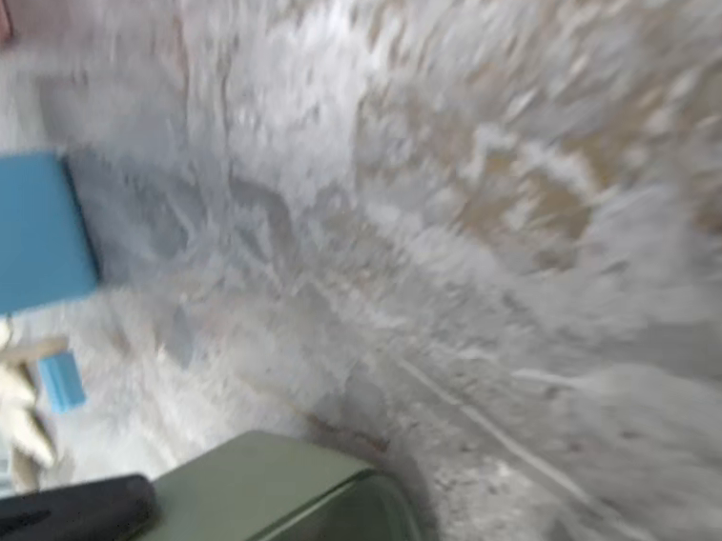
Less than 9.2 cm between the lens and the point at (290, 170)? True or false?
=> False
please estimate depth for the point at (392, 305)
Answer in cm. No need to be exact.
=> 12 cm from the camera.
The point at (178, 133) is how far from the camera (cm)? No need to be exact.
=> Looks like 18 cm.
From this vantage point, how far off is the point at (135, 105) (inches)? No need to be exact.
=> The point at (135, 105) sits about 8 in away.
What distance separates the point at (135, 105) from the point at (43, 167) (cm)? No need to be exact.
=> Roughly 8 cm in a straight line.
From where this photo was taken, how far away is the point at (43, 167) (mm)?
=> Maybe 256 mm.
